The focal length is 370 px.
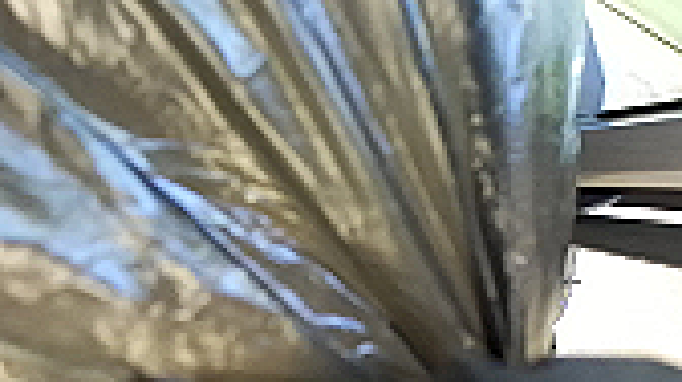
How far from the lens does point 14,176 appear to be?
3.57 inches

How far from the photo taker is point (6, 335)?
88 millimetres

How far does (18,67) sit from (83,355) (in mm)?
74

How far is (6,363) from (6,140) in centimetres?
5.4

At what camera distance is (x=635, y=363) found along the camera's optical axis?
0.104 metres

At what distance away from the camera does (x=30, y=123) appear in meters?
0.092

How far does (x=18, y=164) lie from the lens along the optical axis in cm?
9.1

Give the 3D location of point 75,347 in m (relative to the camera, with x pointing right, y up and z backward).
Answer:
(-0.067, -0.040, -0.093)

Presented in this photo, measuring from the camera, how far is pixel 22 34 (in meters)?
0.090

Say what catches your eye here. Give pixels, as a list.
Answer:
- trash bag (306, 193)

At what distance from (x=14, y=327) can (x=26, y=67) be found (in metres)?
0.063

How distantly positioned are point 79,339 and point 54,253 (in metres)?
0.023

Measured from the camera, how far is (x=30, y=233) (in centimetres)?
9.1

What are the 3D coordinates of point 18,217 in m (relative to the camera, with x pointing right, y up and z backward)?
(-0.079, -0.006, -0.090)

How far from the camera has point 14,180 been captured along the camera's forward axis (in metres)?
0.090
